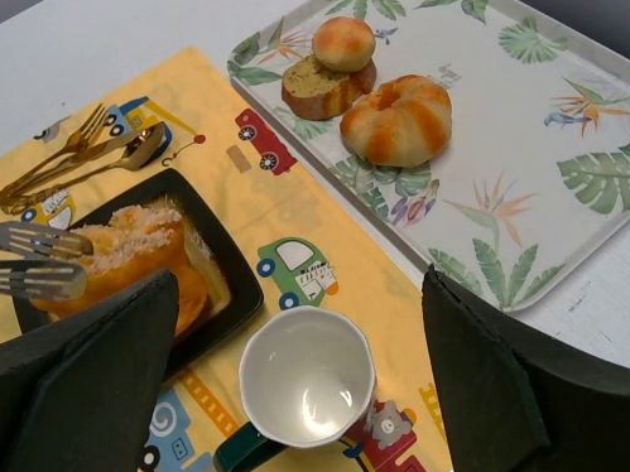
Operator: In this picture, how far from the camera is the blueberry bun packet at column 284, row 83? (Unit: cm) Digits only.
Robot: Blueberry bun packet not found
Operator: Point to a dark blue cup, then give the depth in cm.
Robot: Not in this picture
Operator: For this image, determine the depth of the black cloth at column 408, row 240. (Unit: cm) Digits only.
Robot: Not in the image
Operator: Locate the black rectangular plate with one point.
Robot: column 243, row 288
